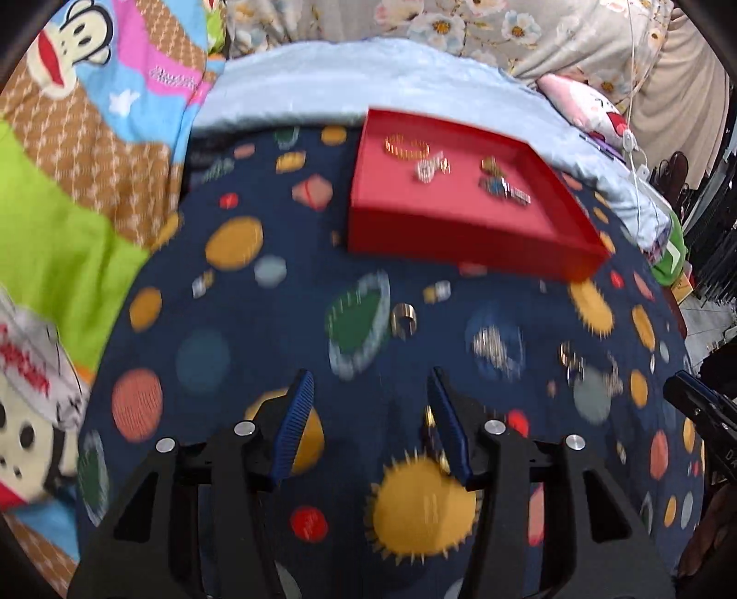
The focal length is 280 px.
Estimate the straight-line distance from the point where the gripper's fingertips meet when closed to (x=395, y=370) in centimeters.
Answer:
4.6

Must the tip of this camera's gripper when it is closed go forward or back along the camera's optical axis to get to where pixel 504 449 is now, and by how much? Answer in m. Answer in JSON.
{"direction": "back", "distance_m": 0.067}

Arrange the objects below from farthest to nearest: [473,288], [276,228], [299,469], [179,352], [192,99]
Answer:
1. [192,99]
2. [276,228]
3. [473,288]
4. [179,352]
5. [299,469]

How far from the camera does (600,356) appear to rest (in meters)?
0.188

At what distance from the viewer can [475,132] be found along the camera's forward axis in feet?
1.077

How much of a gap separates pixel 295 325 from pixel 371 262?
0.249 ft

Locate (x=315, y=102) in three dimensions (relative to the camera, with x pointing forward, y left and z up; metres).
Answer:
(0.340, 0.079, 0.291)

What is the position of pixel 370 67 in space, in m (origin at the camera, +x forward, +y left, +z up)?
(0.546, -0.004, 0.592)

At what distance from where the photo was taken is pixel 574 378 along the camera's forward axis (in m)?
0.176

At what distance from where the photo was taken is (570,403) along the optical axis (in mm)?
164

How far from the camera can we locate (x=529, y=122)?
47.0cm

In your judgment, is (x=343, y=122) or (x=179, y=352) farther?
(x=343, y=122)

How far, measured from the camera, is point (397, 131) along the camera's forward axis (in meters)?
0.339

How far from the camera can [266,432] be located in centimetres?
7.6

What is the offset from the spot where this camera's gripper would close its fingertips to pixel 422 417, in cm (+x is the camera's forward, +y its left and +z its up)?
(2.6, -3.2, -3.5)

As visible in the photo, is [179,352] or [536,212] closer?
[179,352]

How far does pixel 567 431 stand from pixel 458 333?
11.5 centimetres

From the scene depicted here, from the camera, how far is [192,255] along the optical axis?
20.7 cm

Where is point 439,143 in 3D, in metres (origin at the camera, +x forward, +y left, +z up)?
(0.348, -0.099, 0.220)

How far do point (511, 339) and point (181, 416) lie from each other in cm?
23.2

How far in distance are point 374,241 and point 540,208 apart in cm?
24.5

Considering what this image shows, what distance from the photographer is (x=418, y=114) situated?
0.318 m

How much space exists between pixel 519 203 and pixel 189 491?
0.377 metres

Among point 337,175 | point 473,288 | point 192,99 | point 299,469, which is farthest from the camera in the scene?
point 192,99

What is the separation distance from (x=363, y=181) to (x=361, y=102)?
19.1 cm

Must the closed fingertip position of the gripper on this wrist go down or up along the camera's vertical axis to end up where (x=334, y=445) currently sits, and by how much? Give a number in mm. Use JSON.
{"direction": "down", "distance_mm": 46}
